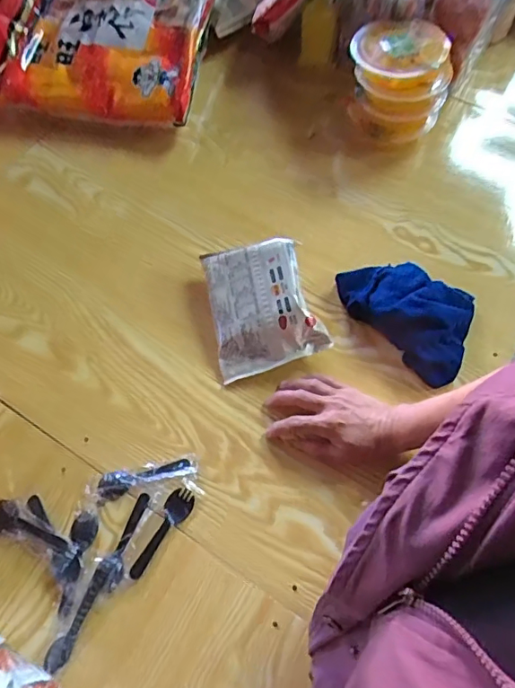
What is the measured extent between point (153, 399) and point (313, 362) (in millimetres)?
212

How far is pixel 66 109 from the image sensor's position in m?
0.850

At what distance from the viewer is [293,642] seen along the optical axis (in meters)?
0.547

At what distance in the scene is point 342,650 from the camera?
1.197ft

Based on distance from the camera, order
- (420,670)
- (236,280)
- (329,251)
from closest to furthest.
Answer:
(420,670) < (236,280) < (329,251)

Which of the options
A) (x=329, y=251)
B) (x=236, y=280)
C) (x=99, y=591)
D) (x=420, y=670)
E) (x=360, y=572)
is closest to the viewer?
(x=420, y=670)

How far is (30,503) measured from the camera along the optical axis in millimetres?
615

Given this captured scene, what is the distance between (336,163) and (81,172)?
41.6 cm

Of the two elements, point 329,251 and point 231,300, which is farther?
point 329,251

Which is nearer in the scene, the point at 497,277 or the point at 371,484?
the point at 371,484

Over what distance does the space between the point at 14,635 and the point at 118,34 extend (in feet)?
2.894

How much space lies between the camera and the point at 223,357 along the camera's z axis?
67.8 cm

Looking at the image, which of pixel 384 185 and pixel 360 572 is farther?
pixel 384 185

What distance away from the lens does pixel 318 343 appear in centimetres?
66.8

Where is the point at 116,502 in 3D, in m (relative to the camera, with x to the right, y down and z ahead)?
(-0.168, 0.188, 0.616)

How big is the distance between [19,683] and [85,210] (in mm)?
609

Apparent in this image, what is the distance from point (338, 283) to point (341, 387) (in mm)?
153

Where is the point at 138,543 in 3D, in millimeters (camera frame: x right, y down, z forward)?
(-137, 229, 595)

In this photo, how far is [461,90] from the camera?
874mm

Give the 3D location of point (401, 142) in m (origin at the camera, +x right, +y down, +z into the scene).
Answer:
(0.228, -0.319, 0.821)

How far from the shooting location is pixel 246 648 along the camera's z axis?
550 millimetres

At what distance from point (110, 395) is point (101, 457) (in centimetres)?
8.1

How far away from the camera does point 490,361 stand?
2.181 feet
